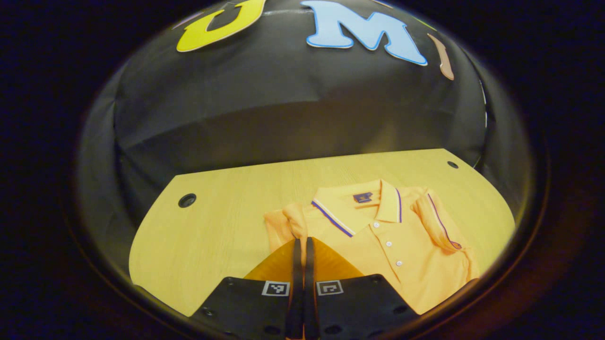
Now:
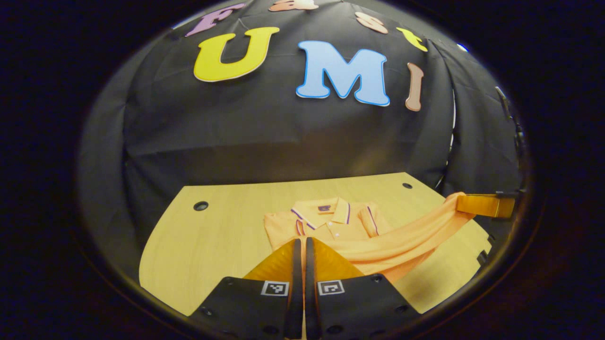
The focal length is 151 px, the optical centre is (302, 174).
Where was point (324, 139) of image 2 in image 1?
[353, 99]
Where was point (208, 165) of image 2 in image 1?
[198, 145]
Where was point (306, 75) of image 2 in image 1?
[317, 25]
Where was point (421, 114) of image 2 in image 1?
[456, 84]
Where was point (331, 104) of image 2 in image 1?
[357, 55]
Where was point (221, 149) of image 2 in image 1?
[211, 122]
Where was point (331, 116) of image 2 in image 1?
[358, 70]
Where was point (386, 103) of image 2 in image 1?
[424, 62]
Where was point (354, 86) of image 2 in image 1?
[381, 40]
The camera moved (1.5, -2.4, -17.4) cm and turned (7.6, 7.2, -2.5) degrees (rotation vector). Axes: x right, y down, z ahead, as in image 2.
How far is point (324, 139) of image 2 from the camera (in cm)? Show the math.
In image 1: (353, 99)
Lens distortion: too large to triangulate
Depth: about 56.7 cm
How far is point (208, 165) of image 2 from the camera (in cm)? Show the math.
In image 1: (198, 145)
Lens distortion: too large to triangulate
Depth: about 51.7 cm
